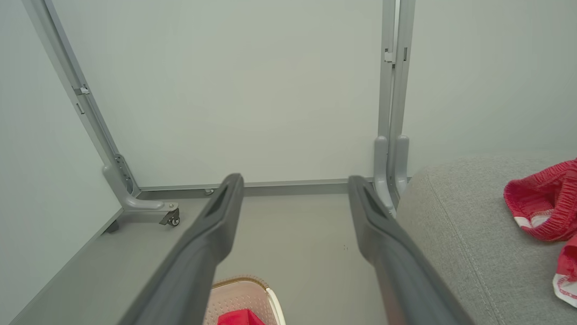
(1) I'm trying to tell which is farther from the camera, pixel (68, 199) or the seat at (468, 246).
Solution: pixel (68, 199)
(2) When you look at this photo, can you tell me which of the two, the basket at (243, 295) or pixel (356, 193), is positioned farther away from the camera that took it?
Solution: basket at (243, 295)
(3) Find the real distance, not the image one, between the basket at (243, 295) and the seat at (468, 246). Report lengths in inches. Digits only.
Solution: 17.1
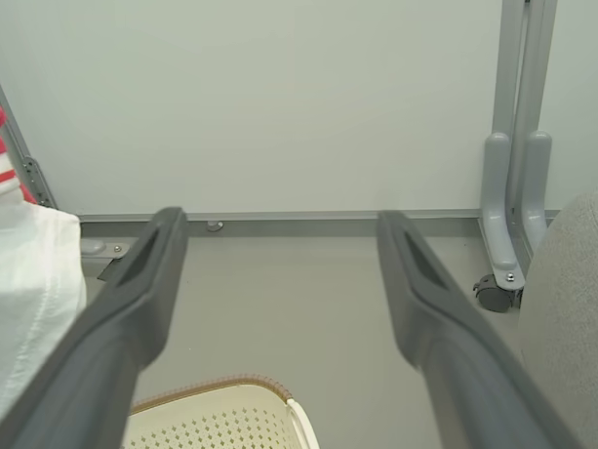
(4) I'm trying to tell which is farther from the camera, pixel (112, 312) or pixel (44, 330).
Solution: pixel (44, 330)
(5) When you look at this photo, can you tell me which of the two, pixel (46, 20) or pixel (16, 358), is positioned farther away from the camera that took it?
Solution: pixel (46, 20)
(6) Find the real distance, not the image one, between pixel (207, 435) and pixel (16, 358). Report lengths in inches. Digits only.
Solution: 18.0
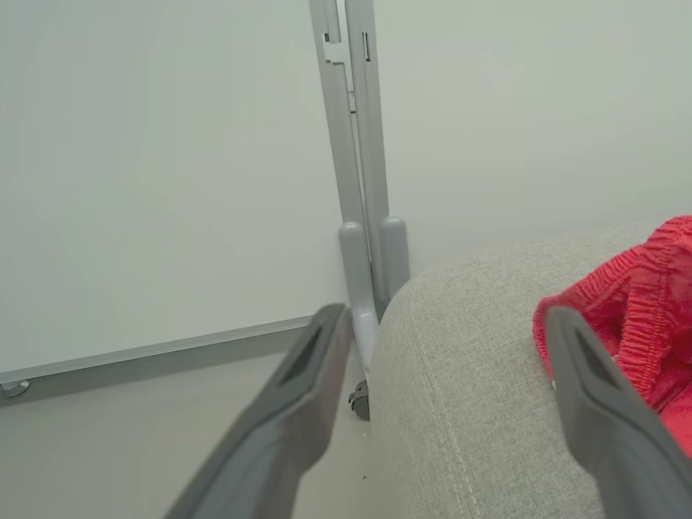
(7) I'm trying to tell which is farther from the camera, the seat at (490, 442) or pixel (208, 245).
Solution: pixel (208, 245)
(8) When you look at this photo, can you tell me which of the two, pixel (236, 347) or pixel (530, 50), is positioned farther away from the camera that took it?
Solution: pixel (236, 347)
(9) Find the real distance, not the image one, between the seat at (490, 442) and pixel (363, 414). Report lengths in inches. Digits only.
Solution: 18.8
